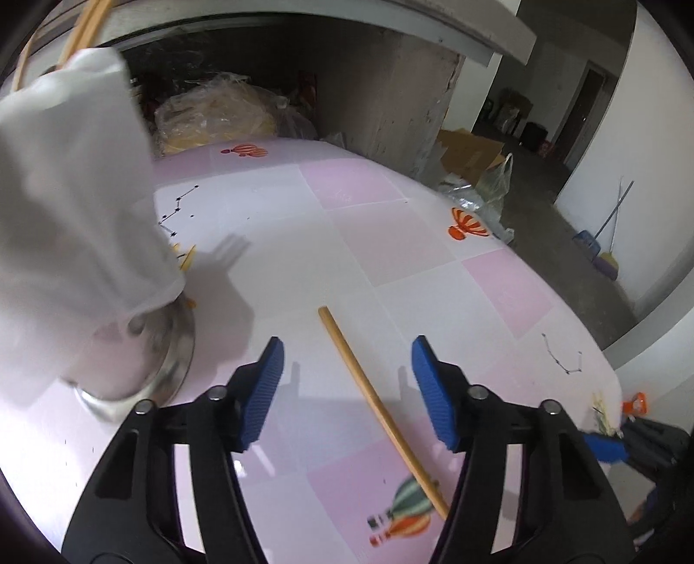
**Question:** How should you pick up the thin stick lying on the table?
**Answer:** Close the fingers gently across its narrow width and lift it slowly.

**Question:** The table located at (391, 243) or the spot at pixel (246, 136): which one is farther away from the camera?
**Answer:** The spot at pixel (246, 136) sits farther back.

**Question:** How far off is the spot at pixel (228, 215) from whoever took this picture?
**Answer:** Its depth is about 22.5 centimeters.

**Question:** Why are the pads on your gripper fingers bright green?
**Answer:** They aren't green; the pads are blue.

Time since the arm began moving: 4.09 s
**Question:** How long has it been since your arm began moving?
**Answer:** 4.09 s

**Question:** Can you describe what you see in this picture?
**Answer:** A thin wooden stick like a chopstick lies between my gripper's blue-padded fingers on a pink and white table surface with balloon patterns, with a white-covered container on the left and a broom and dustpan against a wall in the background.

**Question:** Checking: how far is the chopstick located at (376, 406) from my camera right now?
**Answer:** About 14.5 centimeters from the camera.

